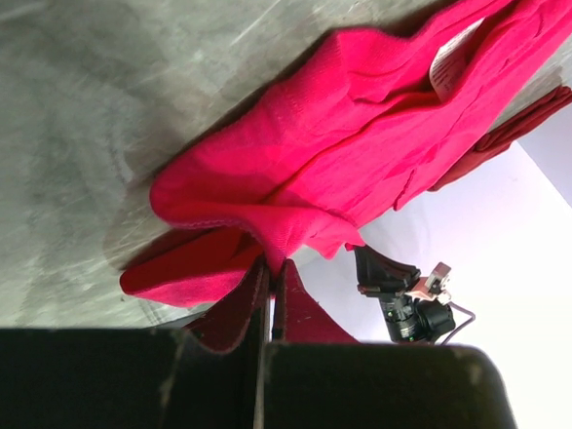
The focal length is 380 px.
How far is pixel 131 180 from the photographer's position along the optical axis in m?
0.124

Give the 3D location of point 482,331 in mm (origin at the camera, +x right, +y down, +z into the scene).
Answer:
(464, 277, 881)

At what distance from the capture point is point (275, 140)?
13.1cm

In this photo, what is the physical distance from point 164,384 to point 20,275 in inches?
5.33

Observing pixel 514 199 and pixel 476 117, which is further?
pixel 514 199

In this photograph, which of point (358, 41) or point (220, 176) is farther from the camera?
point (220, 176)

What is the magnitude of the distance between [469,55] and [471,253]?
0.824 metres

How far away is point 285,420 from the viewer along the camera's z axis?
1.15 inches

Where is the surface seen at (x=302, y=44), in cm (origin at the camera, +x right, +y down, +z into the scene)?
(0.5, -4.9, 11.0)

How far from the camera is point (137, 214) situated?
149 mm

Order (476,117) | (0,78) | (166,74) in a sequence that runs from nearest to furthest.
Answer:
(0,78) → (166,74) → (476,117)

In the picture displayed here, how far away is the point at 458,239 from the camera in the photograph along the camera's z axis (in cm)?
91.5

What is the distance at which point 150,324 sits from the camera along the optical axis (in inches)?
15.27

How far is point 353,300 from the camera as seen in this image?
3.098 feet

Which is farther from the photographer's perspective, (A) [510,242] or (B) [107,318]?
(A) [510,242]

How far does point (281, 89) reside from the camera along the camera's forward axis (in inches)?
4.54

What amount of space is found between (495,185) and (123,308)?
91.0cm

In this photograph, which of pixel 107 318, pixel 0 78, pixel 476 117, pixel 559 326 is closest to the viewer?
pixel 0 78

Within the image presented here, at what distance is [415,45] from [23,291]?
0.174 meters

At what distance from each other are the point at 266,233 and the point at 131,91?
7.0cm

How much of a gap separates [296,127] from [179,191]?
1.88 inches

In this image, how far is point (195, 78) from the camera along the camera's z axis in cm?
9.7

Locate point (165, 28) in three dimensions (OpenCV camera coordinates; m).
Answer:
(-0.025, -0.038, 0.079)
